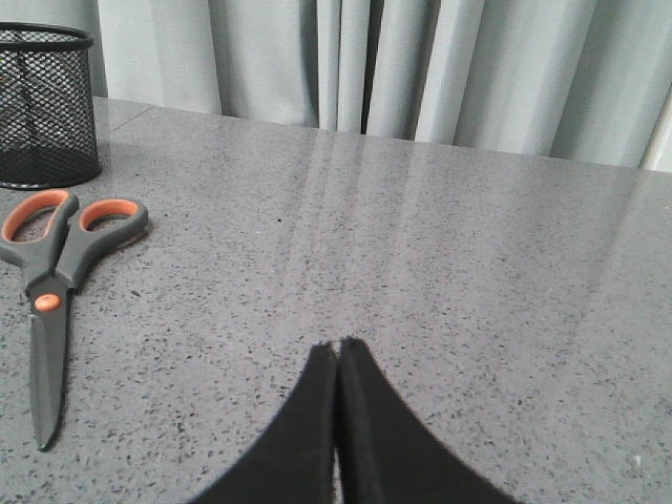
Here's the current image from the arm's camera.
With x growing to the right, is centre_x minus the scissors at (53, 282)'s x less than zero? no
Would the scissors at (53, 282) be cut away before the middle if you cropped the photo bit by bit from its left side? yes
